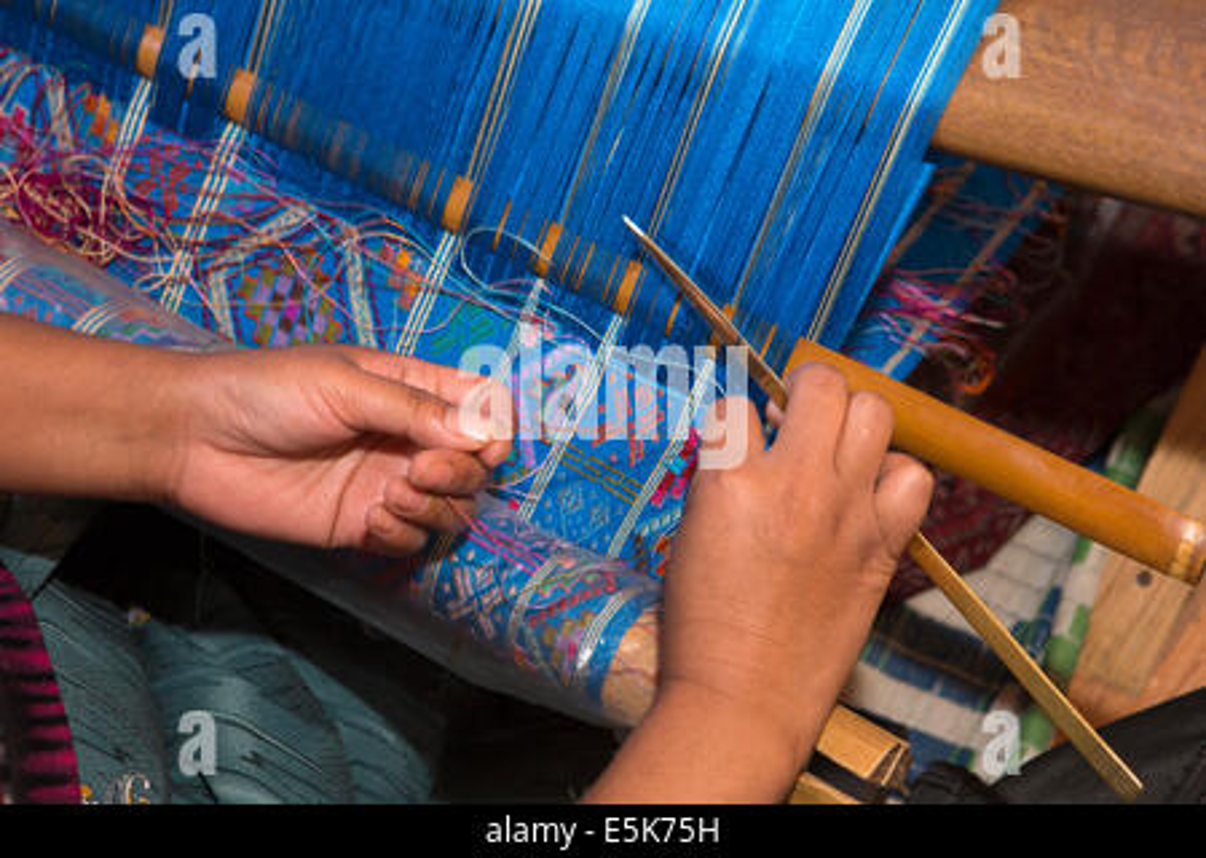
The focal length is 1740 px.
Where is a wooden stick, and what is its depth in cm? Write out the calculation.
Location: (931, 564)
Edge pixels: (625, 221), (1134, 794)
Span in the image = sqrt((1134 - 625)^2 + (794 - 221)^2) = 766 px
True span ≈ 32.0 cm
Depth = focal length * true span / span in the image = 1740 * 32.0 / 766 = 72.7 cm
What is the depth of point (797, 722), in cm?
71.6
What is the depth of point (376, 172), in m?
0.962
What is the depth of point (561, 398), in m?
0.920
